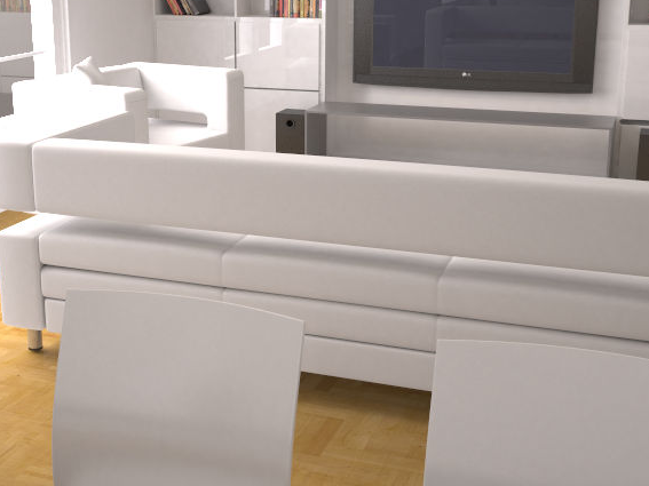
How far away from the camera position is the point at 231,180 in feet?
11.1

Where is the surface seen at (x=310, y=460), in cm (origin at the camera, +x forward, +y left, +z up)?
(317, 4, -67)

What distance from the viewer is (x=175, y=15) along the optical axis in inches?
293

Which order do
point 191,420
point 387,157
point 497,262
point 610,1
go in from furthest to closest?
point 387,157
point 610,1
point 497,262
point 191,420

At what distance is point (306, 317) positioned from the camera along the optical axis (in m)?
3.44

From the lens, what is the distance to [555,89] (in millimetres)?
6936

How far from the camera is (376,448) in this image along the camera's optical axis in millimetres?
3254

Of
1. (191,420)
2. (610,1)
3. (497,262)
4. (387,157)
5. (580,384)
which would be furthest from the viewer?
(387,157)

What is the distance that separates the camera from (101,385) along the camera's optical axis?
1873mm

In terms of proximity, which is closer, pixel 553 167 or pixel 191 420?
pixel 191 420

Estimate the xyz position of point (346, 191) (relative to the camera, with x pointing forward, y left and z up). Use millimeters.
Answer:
(3261, -69, 166)

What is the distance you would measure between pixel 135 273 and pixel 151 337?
1.79 metres

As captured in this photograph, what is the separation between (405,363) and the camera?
11.1 feet

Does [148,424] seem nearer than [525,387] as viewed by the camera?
No

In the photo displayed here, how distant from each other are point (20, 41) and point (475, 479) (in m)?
5.06

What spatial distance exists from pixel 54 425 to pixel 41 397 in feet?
5.74

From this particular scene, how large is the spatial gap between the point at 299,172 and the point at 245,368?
5.14 feet

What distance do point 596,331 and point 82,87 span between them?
9.84ft

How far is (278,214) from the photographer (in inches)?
132

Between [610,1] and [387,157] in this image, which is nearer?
[610,1]

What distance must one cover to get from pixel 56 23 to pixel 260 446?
200 inches

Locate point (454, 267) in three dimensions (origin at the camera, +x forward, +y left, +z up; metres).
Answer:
(3.36, -0.42, -0.08)

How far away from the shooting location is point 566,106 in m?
7.01
